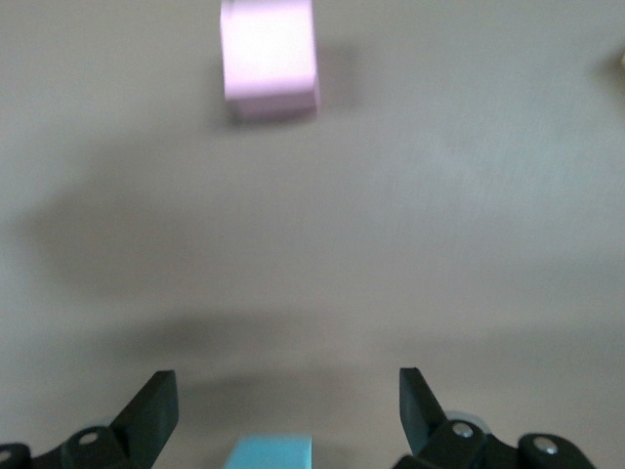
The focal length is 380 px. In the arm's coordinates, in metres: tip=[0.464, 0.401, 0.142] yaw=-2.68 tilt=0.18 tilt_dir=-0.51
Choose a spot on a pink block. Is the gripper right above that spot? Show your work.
Pink block: pixel (268, 34)
Going straight down, the gripper lands at: (318, 316)
Offset right in the picture ~ -0.028 m
Offset up in the picture ~ 0.202 m
Picture right, in the arm's axes = (cos(yaw), sin(yaw)) = (cos(-2.68), sin(-2.68)) = (-0.895, -0.445)
Picture up, in the arm's axes = (-sin(yaw), cos(yaw)) = (0.445, -0.895)
Move = offset right * picture right + offset up * picture up = -0.028 * (-0.895, -0.445) + 0.202 * (0.445, -0.895) = (0.115, -0.168) m
Target = tip + move = (0.464, 0.401) + (0.115, -0.168) = (0.579, 0.233) m
Length of the move = sqrt(0.115**2 + (-0.168)**2) = 0.204 m
Lined up (within 0.02 m)? 0.204 >= 0.02, so no
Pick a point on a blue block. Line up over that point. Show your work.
Blue block: pixel (278, 451)
Going straight down, the gripper lands at: (318, 316)
Offset right in the picture ~ -0.031 m
Offset up in the picture ~ -0.105 m
Picture right, in the arm's axes = (cos(yaw), sin(yaw)) = (cos(-2.68), sin(-2.68)) = (-0.895, -0.445)
Picture up, in the arm's axes = (-sin(yaw), cos(yaw)) = (0.445, -0.895)
Move = offset right * picture right + offset up * picture up = -0.031 * (-0.895, -0.445) + (-0.105) * (0.445, -0.895) = (-0.019, 0.108) m
Target = tip + move = (0.464, 0.401) + (-0.019, 0.108) = (0.445, 0.509) m
Length of the move = sqrt((-0.019)**2 + 0.108**2) = 0.110 m
Lined up already (within 0.02 m)? 0.110 >= 0.02, so no
